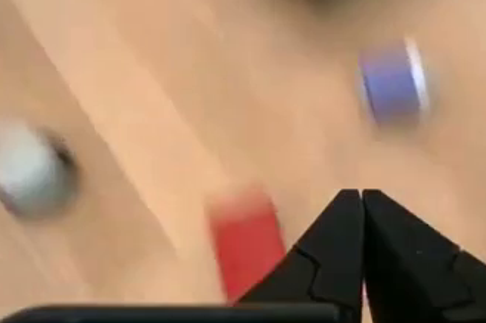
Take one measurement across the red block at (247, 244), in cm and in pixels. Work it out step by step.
True size ≈ 3.3 cm
Edges: (216, 253), (279, 237)
Size in pixels = √((279 - 216)² + (253 - 237)²) = 65 px
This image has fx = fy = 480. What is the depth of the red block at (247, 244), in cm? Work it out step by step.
Depth = focal length × true size / size in pixels = 480 × 3.3 / 65 = 24.4 cm
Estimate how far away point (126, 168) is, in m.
0.28
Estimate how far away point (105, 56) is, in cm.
31.6
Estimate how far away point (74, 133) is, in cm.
29.1
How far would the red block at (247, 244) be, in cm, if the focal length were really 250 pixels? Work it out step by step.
Depth = focal length × true size / size in pixels = 250 × 3.3 / 65 = 12.7 cm
